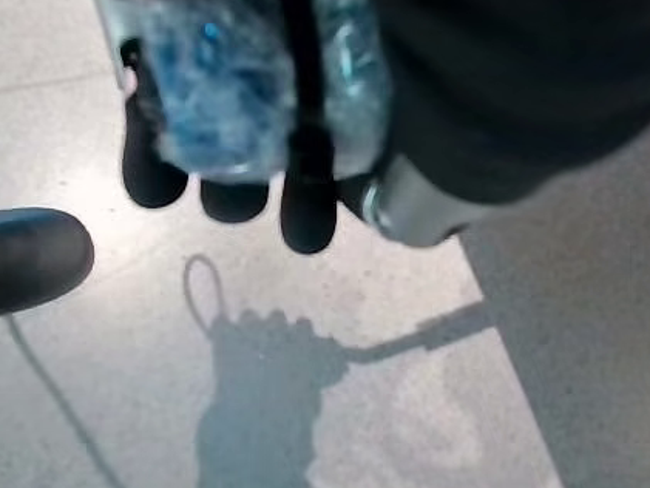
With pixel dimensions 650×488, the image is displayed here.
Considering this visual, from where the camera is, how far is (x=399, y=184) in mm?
102

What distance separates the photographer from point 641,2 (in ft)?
0.180

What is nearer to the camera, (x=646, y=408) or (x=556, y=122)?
(x=556, y=122)

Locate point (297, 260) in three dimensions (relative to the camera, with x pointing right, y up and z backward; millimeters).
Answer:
(-23, -13, -379)

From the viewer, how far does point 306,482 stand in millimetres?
339

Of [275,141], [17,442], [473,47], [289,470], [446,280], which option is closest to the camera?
[473,47]

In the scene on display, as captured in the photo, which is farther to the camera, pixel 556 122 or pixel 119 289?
pixel 119 289

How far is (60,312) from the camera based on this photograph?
0.320m

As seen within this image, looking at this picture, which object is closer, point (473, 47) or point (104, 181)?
point (473, 47)

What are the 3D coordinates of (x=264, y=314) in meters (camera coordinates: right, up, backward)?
(-0.047, -0.053, -0.361)

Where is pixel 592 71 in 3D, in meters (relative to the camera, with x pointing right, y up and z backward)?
(0.033, 0.021, -0.063)

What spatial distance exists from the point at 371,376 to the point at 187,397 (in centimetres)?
13.8

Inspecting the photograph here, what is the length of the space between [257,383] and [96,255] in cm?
14.9

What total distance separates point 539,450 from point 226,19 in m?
0.424

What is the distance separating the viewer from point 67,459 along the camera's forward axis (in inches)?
11.74

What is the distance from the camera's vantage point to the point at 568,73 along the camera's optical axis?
6.4cm

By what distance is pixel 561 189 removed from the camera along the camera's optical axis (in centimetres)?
47.7

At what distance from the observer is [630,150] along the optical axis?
1.701 ft

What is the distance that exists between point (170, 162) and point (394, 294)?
306 mm

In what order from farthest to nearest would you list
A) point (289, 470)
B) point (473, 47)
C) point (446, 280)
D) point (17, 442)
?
1. point (446, 280)
2. point (289, 470)
3. point (17, 442)
4. point (473, 47)

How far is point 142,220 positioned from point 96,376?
0.378 ft

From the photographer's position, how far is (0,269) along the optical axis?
29.5cm

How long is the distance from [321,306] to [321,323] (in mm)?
13
